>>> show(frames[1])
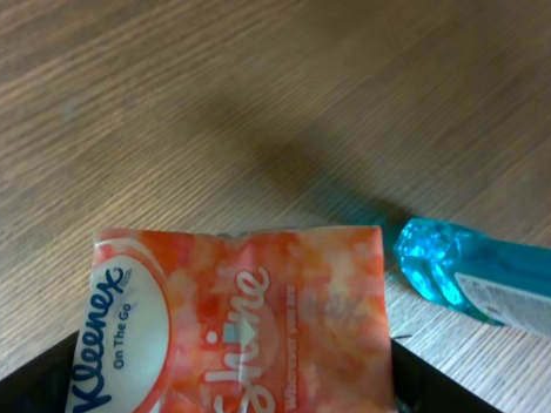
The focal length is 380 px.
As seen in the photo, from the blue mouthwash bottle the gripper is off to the left.
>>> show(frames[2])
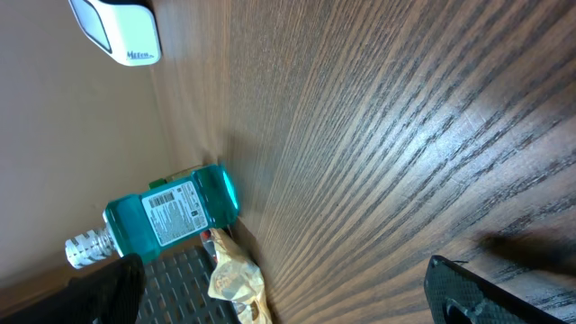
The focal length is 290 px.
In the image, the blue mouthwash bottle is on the left.
